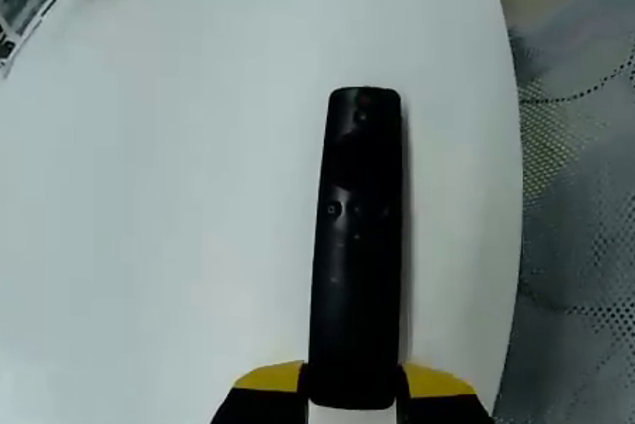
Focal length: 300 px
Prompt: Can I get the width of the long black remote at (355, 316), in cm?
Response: Approximately 3.4 cm.

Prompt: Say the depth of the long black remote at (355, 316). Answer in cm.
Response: Approximately 11.2 cm.

